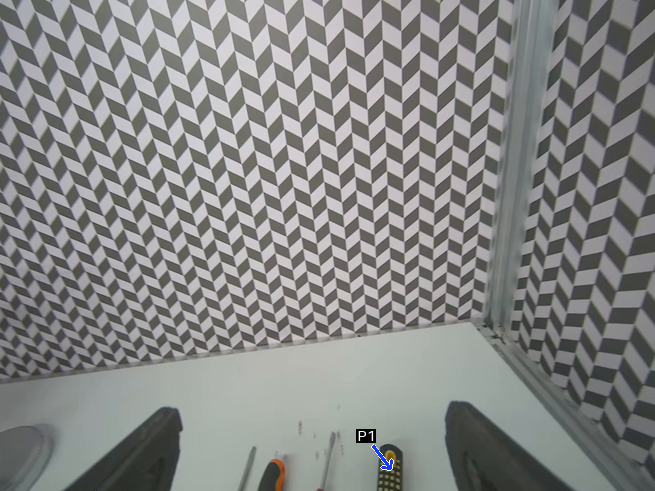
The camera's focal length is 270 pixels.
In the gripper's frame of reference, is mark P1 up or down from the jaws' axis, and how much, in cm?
down: 21.2

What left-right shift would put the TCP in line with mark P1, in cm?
right: 9.0

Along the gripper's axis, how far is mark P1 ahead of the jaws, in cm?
9.6

